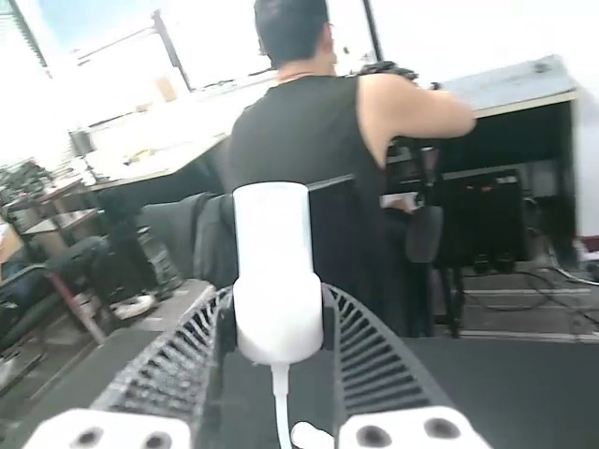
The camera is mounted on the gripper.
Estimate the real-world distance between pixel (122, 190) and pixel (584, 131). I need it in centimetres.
214.4 centimetres or so.
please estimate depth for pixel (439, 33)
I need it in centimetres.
Depth: 161.3 centimetres.
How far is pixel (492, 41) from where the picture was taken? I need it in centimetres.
About 155.5 centimetres.
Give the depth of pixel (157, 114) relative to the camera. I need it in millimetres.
2685 millimetres from the camera.
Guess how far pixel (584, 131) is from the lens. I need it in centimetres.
Roughly 150.8 centimetres.
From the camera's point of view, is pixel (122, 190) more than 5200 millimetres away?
no
